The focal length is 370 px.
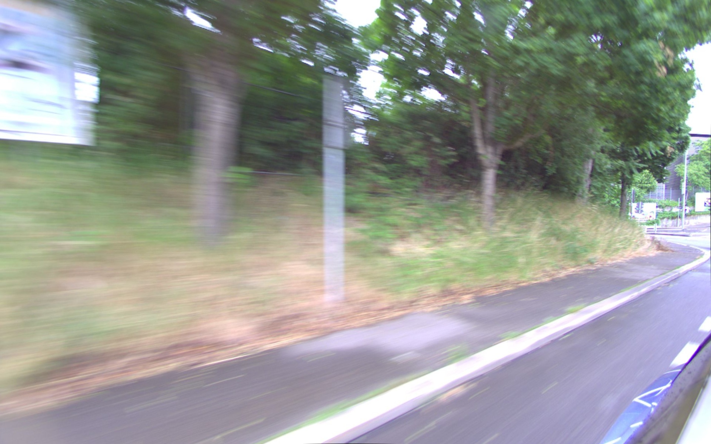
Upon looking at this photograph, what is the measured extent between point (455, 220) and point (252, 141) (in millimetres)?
5889

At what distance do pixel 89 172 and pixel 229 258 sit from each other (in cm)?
241

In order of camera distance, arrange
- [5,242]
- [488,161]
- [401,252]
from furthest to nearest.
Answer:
[488,161] → [401,252] → [5,242]

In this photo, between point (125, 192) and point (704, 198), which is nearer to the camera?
point (125, 192)

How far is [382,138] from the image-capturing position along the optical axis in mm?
9873

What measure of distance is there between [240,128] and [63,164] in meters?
3.14

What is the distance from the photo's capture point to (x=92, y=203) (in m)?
4.68

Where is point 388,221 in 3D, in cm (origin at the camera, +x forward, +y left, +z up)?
(773, -80, -8)

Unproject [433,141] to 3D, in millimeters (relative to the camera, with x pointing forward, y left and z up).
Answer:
(11578, -2622, 2301)

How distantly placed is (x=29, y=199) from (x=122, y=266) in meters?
1.68

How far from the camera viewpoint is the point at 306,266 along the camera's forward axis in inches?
218

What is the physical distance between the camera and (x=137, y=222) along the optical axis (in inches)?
193

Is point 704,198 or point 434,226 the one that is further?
point 704,198

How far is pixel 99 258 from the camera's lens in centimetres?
416

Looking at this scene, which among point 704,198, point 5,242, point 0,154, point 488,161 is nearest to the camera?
point 5,242

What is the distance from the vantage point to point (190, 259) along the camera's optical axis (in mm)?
4527

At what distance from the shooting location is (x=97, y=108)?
6470 mm

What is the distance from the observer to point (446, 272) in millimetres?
7044

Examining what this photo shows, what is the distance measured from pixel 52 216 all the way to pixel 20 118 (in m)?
1.82

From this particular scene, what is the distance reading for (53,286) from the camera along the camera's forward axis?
368 centimetres

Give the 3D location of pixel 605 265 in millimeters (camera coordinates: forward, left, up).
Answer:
(10509, -7280, -1318)

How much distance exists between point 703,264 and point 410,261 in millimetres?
12472

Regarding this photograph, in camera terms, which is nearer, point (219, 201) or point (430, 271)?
point (219, 201)
